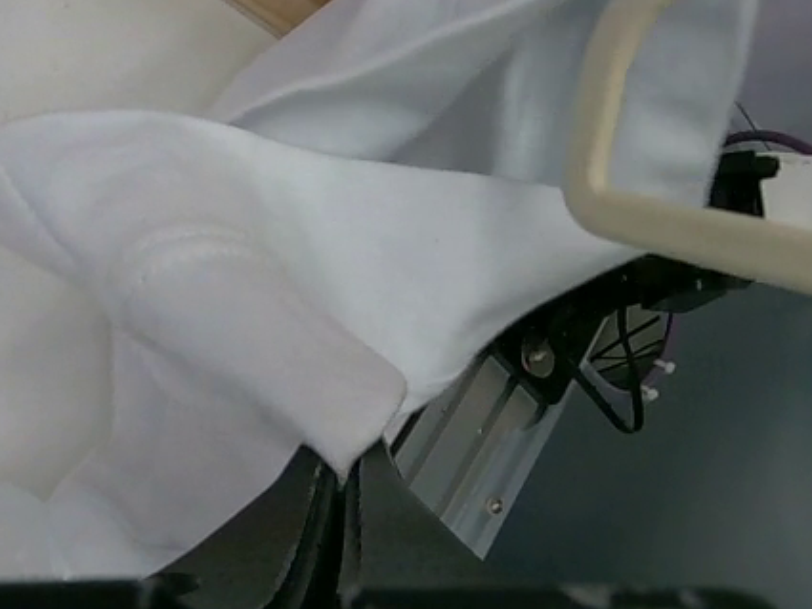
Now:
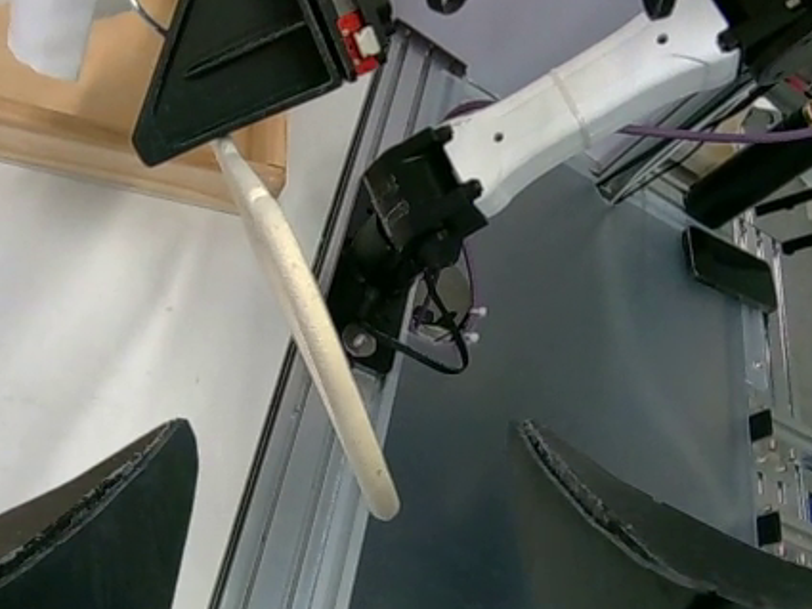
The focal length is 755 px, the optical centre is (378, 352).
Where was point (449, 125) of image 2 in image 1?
[776, 157]
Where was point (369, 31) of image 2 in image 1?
moved
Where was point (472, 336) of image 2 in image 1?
[651, 392]
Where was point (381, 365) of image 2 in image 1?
[550, 391]
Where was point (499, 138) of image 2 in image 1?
out of view
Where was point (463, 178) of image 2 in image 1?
[774, 228]
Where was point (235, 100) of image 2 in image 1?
moved
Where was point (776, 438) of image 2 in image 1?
out of view
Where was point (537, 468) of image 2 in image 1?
on the gripper
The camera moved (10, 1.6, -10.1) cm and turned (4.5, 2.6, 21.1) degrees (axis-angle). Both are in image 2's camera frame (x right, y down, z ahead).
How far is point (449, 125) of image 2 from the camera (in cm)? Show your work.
In image 1: (776, 157)
Lens distortion: small
Without the rotation = (776, 157) rotated by (-4.5, -2.6, -21.1) degrees = (644, 103)
Parallax in x = 644 - 449 = 195 px
Pixels from centre = 644 - 378 = 266 px
Depth = (focal length × move right - pixels from centre × move ahead) / parallax = (755 × 10 - 266 × (-10.1)) / 195 = (7550 - (-2686.6)) / 195 = 10236.6 / 195 = 52.5 cm
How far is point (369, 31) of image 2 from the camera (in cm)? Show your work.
In image 1: it moved, so can't triangulate
Depth ≈ 25.0 cm
